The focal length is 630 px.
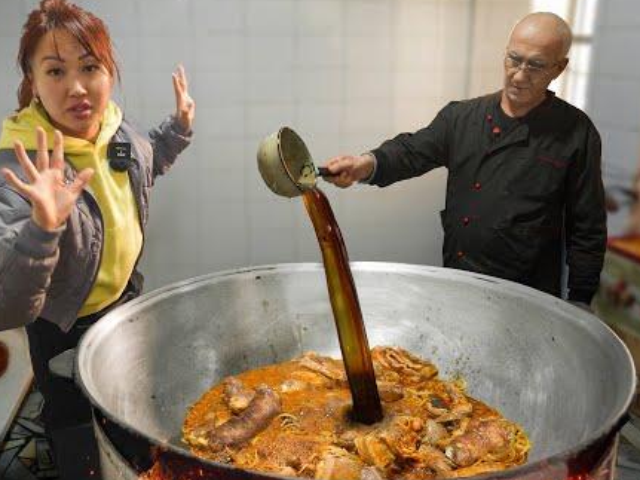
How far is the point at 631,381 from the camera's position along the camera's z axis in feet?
3.05

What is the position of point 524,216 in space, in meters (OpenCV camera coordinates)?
(0.41, -0.05, 1.27)

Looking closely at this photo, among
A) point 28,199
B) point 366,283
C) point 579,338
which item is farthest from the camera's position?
point 366,283

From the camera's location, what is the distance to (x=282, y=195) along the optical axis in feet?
4.04

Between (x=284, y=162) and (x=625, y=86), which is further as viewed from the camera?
(x=625, y=86)

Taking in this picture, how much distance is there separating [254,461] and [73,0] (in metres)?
0.85

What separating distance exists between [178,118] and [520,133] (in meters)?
0.67

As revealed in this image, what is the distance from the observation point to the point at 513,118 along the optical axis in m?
1.23

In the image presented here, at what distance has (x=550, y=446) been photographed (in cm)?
117

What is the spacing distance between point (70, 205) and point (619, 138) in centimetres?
116

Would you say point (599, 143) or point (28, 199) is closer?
point (28, 199)

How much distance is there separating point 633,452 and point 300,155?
1.29 meters

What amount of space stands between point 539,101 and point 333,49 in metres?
0.45

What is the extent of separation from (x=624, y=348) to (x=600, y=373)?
0.07 metres

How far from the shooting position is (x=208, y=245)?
4.57 ft

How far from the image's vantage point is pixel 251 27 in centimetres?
135

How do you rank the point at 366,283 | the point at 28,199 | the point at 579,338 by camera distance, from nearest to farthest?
the point at 28,199 → the point at 579,338 → the point at 366,283

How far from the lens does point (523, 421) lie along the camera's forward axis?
4.17 feet

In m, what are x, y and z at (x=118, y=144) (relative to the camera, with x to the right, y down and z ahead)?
(-0.36, -0.17, 1.12)

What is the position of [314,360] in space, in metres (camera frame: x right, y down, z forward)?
(-0.01, 0.26, 1.38)

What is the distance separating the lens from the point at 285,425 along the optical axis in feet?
3.94

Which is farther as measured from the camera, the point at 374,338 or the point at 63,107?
the point at 374,338

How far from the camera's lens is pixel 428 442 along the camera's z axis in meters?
1.15
